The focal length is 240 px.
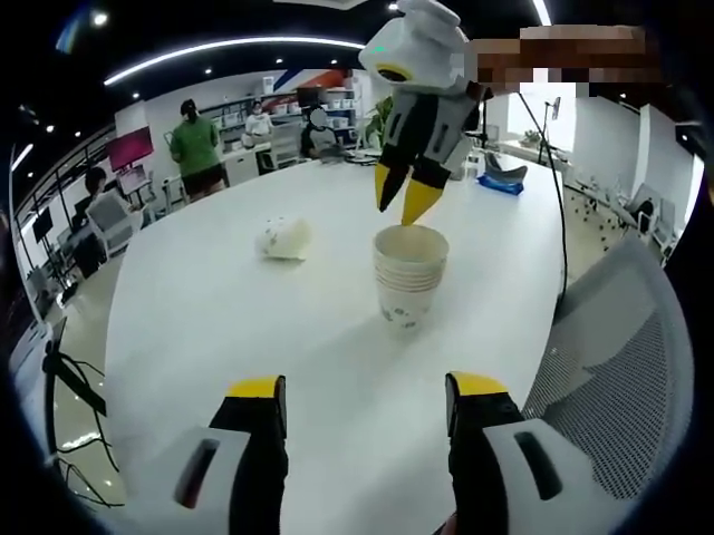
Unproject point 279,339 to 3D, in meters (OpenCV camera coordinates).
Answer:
(-0.105, 0.089, 0.276)

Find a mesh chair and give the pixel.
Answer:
(619, 357)

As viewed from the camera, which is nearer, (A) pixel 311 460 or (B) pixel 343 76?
(A) pixel 311 460

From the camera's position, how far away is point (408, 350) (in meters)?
0.257

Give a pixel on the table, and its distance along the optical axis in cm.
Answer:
[223,334], 28.0 cm

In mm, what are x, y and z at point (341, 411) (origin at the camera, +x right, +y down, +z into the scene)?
(-21, 142, 202)

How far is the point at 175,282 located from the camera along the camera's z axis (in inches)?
14.89

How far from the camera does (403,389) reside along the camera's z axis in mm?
218

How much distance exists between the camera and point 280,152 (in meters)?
2.551

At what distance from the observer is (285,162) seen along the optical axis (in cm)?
263.9

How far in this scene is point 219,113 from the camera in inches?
125.04

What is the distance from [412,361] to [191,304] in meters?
0.363

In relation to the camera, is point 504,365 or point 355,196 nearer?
point 504,365

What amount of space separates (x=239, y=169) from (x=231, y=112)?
247.8 cm

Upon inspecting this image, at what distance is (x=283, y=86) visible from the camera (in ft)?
12.954

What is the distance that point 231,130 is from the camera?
3.528m

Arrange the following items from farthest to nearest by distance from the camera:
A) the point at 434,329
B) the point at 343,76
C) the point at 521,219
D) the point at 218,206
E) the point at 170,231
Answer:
the point at 343,76, the point at 218,206, the point at 170,231, the point at 521,219, the point at 434,329

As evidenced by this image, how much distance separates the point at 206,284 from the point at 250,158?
2.602 metres

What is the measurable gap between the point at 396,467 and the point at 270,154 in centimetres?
305.9
